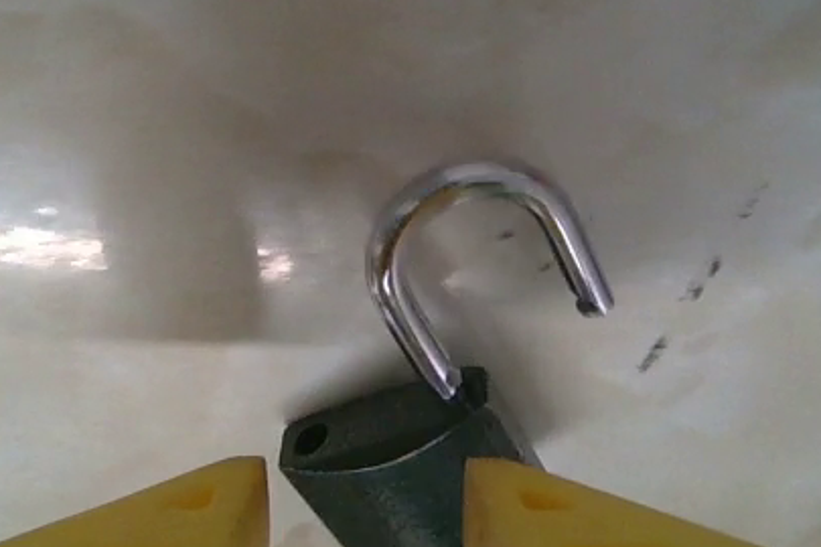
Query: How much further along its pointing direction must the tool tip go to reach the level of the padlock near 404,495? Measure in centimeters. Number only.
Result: 1
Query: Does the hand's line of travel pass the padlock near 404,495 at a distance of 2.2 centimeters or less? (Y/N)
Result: Y
